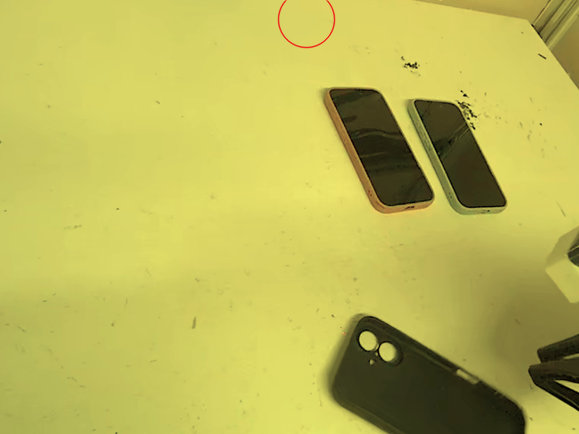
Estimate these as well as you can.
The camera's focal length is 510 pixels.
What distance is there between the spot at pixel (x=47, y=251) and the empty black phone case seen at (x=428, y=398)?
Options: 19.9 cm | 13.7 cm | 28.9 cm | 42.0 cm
28.9 cm
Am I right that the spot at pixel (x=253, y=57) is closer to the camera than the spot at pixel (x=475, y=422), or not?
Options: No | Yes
No
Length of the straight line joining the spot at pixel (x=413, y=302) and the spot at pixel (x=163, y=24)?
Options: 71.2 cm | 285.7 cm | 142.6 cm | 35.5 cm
35.5 cm
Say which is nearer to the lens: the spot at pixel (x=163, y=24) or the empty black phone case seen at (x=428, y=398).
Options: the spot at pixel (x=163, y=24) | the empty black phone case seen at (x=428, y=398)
the empty black phone case seen at (x=428, y=398)
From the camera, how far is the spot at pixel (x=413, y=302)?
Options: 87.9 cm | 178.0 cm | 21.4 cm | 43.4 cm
43.4 cm
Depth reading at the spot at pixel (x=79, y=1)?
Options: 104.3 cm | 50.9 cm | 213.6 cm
50.9 cm
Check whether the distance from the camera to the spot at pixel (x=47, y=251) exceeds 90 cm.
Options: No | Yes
No
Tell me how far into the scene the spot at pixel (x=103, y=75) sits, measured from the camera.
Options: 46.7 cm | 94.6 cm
46.7 cm
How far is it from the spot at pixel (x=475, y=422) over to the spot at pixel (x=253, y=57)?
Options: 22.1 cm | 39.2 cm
39.2 cm
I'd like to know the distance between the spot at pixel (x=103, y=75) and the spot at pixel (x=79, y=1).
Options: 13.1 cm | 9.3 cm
9.3 cm
